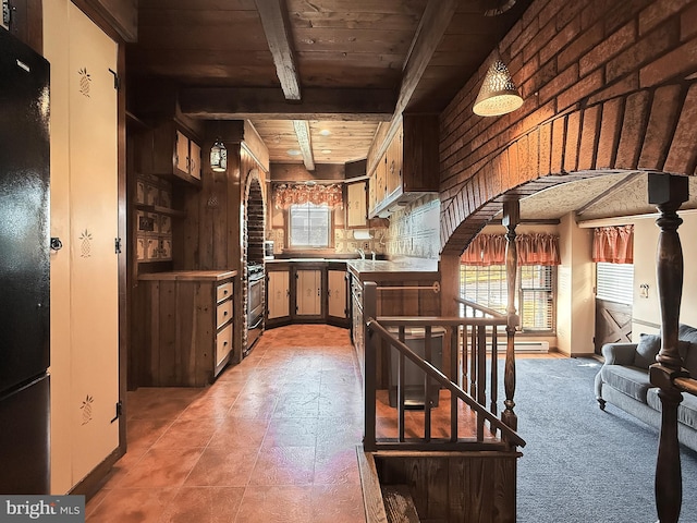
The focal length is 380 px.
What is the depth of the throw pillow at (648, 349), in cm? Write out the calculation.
Edge pixels: (646, 334), (646, 369)
Physical size ≈ 36.9 cm
Size in the image = 369 - 334 = 35 px
Distance from the camera = focal length * physical size / size in the image = 380 * 36.9 / 35 = 400.6 cm
